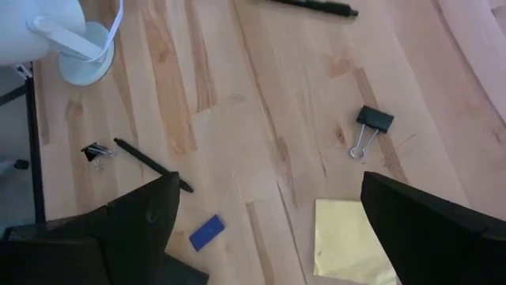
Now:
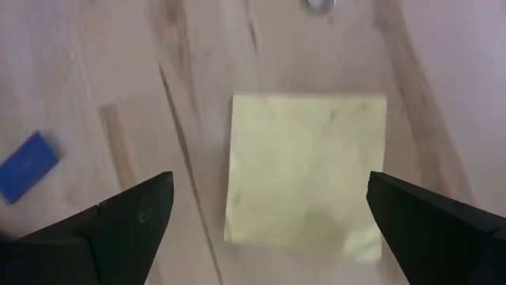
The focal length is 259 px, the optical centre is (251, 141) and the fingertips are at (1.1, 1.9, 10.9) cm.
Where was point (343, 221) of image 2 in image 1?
[375, 268]
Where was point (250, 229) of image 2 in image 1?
[327, 269]
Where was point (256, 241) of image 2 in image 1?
[330, 276]
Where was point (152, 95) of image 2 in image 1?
[273, 198]
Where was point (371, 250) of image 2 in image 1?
[390, 283]
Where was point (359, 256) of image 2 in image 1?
out of view
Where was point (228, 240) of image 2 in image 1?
[316, 274]
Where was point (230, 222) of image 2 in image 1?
[317, 265]
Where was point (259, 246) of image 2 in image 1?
[332, 279]
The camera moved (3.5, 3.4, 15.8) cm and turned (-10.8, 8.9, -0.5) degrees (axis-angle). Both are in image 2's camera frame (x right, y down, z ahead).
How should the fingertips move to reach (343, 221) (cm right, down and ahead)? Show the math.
Same point in image 1: (375, 268)
Lens distortion: small, but the point shifts too little to triangulate reliably
Depth ≈ 12.4 cm
Right of the camera = (x - centre x) * depth / focal length = (343 - 251) * 12.4 / 259 = 4.4 cm
Down from the camera = (y - centre y) * depth / focal length = (221 - 141) * 12.4 / 259 = 3.8 cm
From the fingertips = (right, down, depth) - fingertips = (4.4, 3.8, 12.4) - (1.1, 1.9, 10.9) = (3.3, 1.9, 1.5) cm
Would closing now pinch that exact spot? no
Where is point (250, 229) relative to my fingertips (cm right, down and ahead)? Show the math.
Same point in image 1: (327, 269)
Lens distortion: small, but the point shifts too little to triangulate reliably
Depth ≈ 13.6 cm
Right of the camera = (x - centre x) * depth / focal length = (250 - 251) * 13.6 / 259 = -0.1 cm
Down from the camera = (y - centre y) * depth / focal length = (229 - 141) * 13.6 / 259 = 4.6 cm
From the fingertips = (right, down, depth) - fingertips = (-0.1, 4.6, 13.6) - (1.1, 1.9, 10.9) = (-1.2, 2.7, 2.7) cm
Would closing now pinch that exact spot? no
